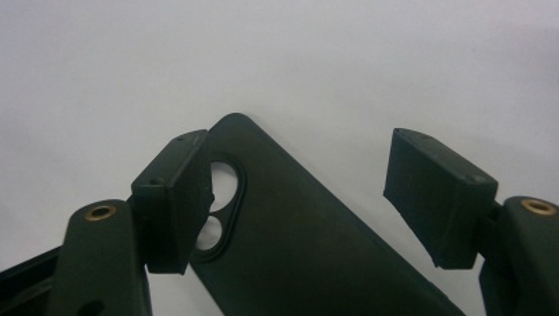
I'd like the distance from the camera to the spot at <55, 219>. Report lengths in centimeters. 20.0 centimeters
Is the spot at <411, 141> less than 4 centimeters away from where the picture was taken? No
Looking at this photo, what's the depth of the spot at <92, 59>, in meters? 0.260 meters
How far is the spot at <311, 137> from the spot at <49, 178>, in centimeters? 19.0 centimeters
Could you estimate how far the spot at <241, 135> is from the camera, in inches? 7.0 inches
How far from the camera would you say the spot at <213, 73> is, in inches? 8.5 inches
